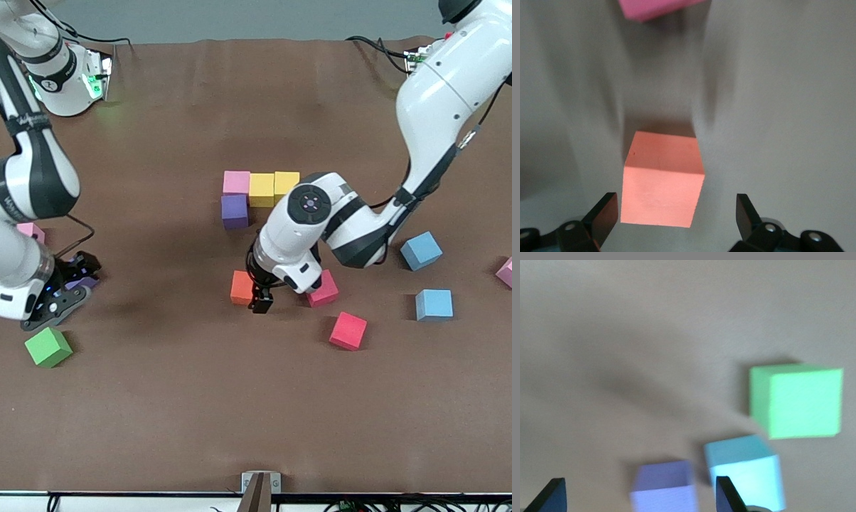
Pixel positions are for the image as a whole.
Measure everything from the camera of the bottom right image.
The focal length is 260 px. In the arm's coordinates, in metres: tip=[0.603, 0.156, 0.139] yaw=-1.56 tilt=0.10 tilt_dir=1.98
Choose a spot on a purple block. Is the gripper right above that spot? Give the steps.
Purple block: at (665, 500)
Going straight down, the gripper lands at: (659, 420)
Error right in the picture ≈ 0.009 m
Error up in the picture ≈ -0.069 m
Picture right, in the arm's axes = (cos(yaw), sin(yaw)) = (cos(-1.56), sin(-1.56)) = (0.011, -1.000)
Picture up, in the arm's axes = (-sin(yaw), cos(yaw)) = (1.000, 0.011)
Move = error right · picture right + error up · picture up = 0.009 · (0.011, -1.000) + (-0.069) · (1.000, 0.011) = (-0.069, -0.010) m
New position = tip + move = (0.603, 0.156) + (-0.069, -0.010) = (0.534, 0.146) m
Distance to move = √((-0.069)² + (-0.010)²) = 0.070 m
Lined up (within 0.02 m)? 0.070 ≥ 0.02, so no
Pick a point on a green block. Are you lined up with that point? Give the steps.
Green block: at (796, 400)
Going straight down, the gripper lands at: (659, 420)
Error right in the picture ≈ 0.128 m
Error up in the picture ≈ 0.037 m
Picture right, in the arm's axes = (cos(yaw), sin(yaw)) = (cos(-1.56), sin(-1.56)) = (0.011, -1.000)
Picture up, in the arm's axes = (-sin(yaw), cos(yaw)) = (1.000, 0.011)
Move = error right · picture right + error up · picture up = 0.128 · (0.011, -1.000) + 0.037 · (1.000, 0.011) = (0.038, -0.128) m
New position = tip + move = (0.603, 0.156) + (0.038, -0.128) = (0.641, 0.028) m
Distance to move = √(0.038² + (-0.128)²) = 0.134 m
Lined up (within 0.02 m)? 0.134 ≥ 0.02, so no
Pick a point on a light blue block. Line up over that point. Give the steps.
Light blue block: at (745, 472)
Going straight down, the gripper lands at: (659, 420)
Error right in the picture ≈ 0.089 m
Error up in the picture ≈ -0.036 m
Picture right, in the arm's axes = (cos(yaw), sin(yaw)) = (cos(-1.56), sin(-1.56)) = (0.011, -1.000)
Picture up, in the arm's axes = (-sin(yaw), cos(yaw)) = (1.000, 0.011)
Move = error right · picture right + error up · picture up = 0.089 · (0.011, -1.000) + (-0.036) · (1.000, 0.011) = (-0.035, -0.089) m
New position = tip + move = (0.603, 0.156) + (-0.035, -0.089) = (0.568, 0.067) m
Distance to move = √((-0.035)² + (-0.089)²) = 0.096 m
Lined up before moving (within 0.02 m)? 0.096 ≥ 0.02, so no
